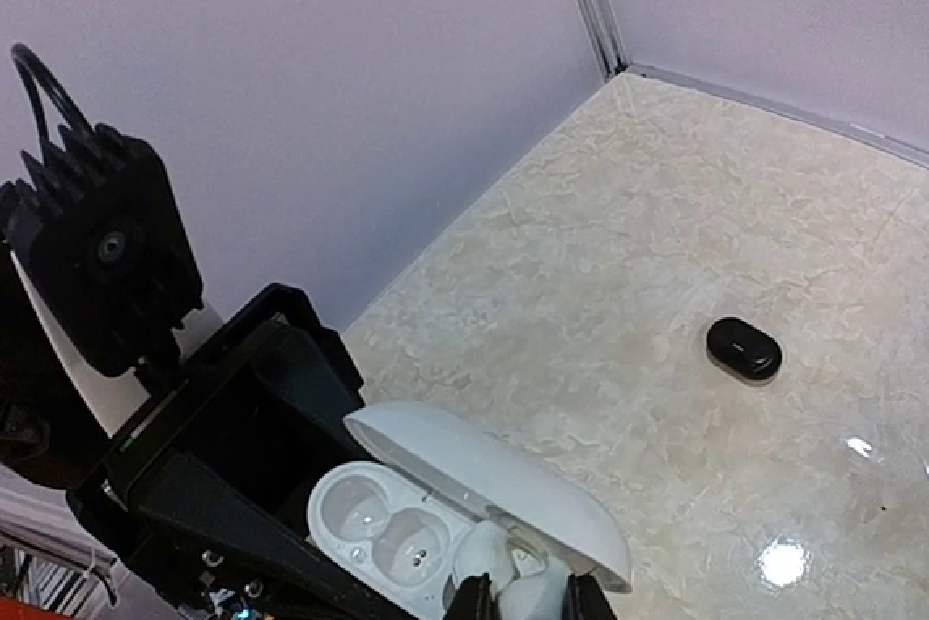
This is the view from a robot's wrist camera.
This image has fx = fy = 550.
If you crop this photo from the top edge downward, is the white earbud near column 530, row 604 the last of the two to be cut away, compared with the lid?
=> Yes.
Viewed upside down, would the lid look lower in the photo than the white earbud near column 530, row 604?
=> Yes.
